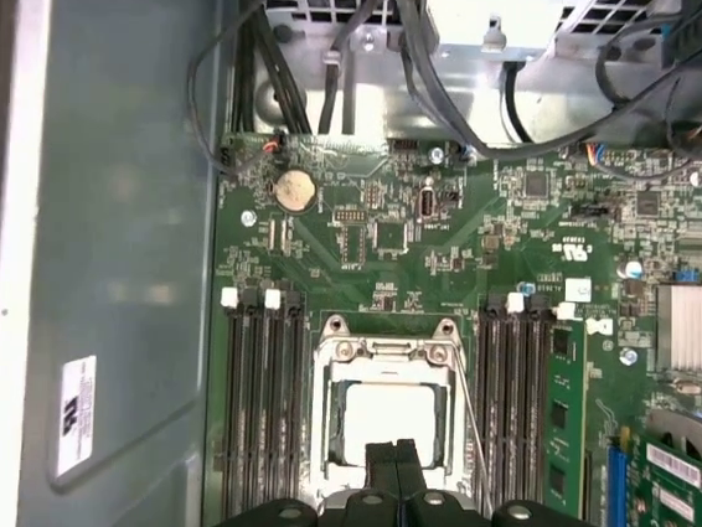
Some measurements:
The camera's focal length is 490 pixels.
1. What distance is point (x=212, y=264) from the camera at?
approx. 25.2 centimetres
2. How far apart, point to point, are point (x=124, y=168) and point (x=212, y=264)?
approx. 9.6 centimetres
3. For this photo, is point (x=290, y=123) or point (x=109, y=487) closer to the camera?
point (x=109, y=487)
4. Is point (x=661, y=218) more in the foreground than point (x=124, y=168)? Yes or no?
no
